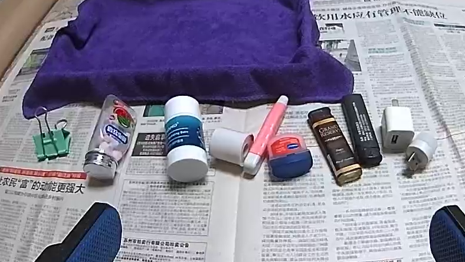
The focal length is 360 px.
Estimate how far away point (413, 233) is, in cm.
25.6
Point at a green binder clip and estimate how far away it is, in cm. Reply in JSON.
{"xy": [50, 143], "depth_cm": 32.8}
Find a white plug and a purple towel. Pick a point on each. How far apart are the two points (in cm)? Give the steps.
White plug: at (398, 129), depth ≈ 29.8 cm
Purple towel: at (214, 36), depth ≈ 43.8 cm
Offset across the image ≈ 20.7 cm
Depth offset = 43.8 - 29.8 = 14.0 cm
Distance = √(offset across the image² + depth offset²) = √(20.7² + 14.0²) = 25.0 cm
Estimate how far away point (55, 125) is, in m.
0.360
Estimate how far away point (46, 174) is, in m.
0.315
